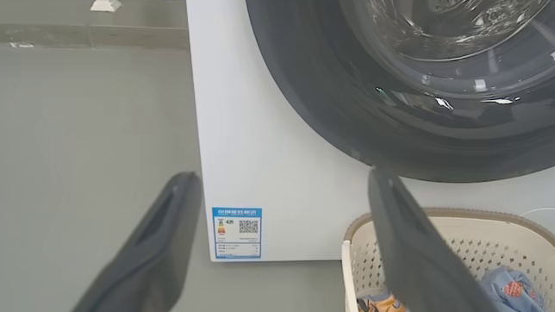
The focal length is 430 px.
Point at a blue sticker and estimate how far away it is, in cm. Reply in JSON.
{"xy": [237, 221], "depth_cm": 55.5}
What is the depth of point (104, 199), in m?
0.715
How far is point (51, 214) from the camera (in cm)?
68.0
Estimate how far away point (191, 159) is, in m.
0.797
